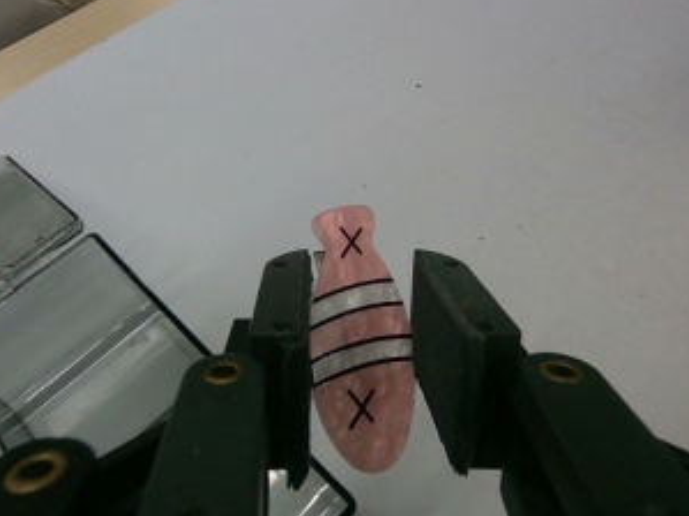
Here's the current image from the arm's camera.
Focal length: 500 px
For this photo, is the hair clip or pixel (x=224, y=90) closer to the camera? hair clip
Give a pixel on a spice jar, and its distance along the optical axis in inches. Can't see any spice jar.
